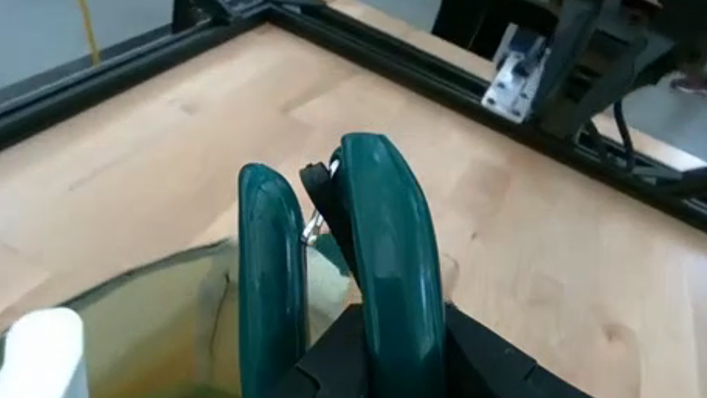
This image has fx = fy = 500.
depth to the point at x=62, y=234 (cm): 32.3
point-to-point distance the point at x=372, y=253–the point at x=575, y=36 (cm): 22.2
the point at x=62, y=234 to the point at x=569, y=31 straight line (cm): 32.4
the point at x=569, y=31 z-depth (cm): 25.9
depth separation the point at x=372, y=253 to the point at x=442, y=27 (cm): 82.5
